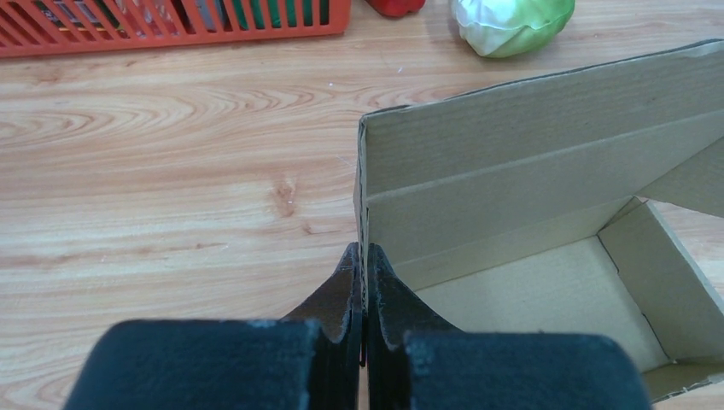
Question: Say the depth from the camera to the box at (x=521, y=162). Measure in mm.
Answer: 137 mm.

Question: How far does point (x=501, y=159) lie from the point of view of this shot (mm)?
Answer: 131 mm.

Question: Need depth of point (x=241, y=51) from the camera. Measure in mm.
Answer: 344 mm.

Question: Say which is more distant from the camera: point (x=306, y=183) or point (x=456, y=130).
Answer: Point (x=306, y=183).

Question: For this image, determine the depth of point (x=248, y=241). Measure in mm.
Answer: 260 mm.

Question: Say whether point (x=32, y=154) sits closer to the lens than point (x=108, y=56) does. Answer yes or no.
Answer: Yes.

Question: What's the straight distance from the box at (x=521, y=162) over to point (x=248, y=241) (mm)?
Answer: 192 mm.

